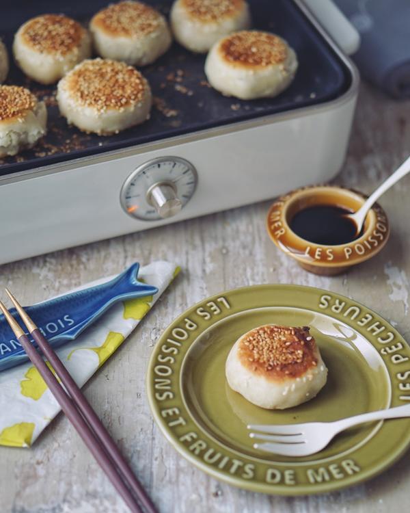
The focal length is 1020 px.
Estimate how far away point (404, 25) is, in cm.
90.7
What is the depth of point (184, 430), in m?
0.627
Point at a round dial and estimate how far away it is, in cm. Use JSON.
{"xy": [158, 188], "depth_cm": 72.7}
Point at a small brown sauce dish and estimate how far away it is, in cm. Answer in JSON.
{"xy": [325, 229], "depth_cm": 74.5}
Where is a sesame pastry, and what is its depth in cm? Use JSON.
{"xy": [276, 366], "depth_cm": 63.9}
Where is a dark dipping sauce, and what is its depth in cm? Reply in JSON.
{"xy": [324, 225], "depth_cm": 74.8}
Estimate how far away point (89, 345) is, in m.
0.693
